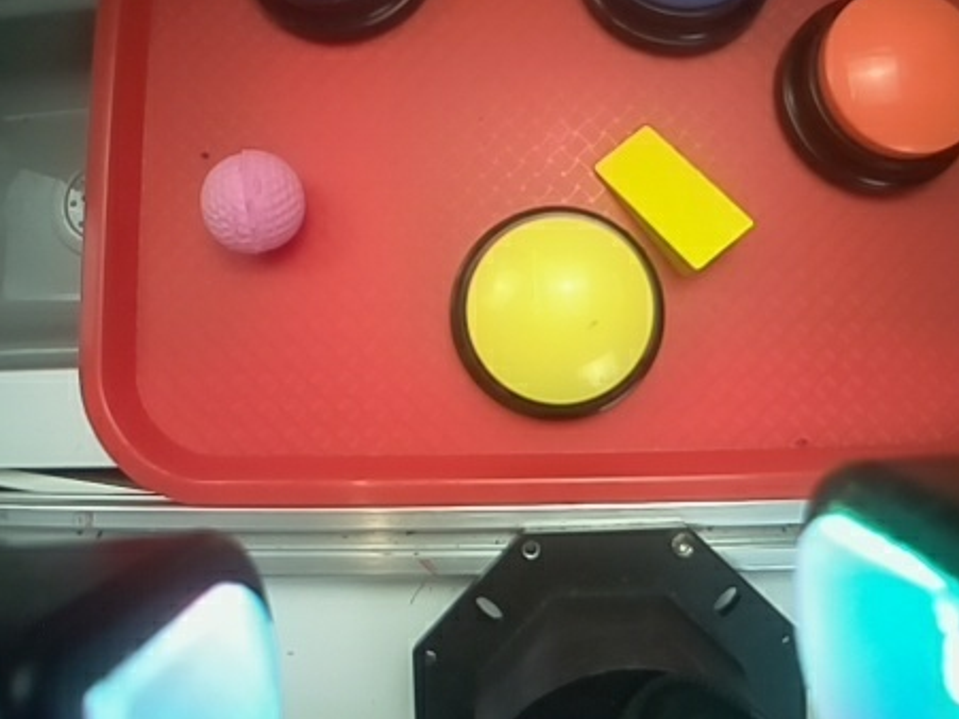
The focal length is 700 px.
> Which vertical edge of the frame is the closest one to the small pink dimpled ball at <251, 201>, left or right?
left
> Would someone be mistaken to describe the small pink dimpled ball at <251, 201> as bigger than the yellow button at <560, 311>?
yes
> Looking through the camera, which side of the orange button at <894, 81> does the yellow button at <560, 311> not sit on, right or left?
right
> Working leftmost-first in the camera view, which should be grasped before the other, the orange button at <894, 81> or the small pink dimpled ball at <251, 201>?
the small pink dimpled ball
> If you rescaled a life-size picture of the yellow button at <560, 311> to the real size of the small pink dimpled ball at <251, 201>, would it get smaller?
yes
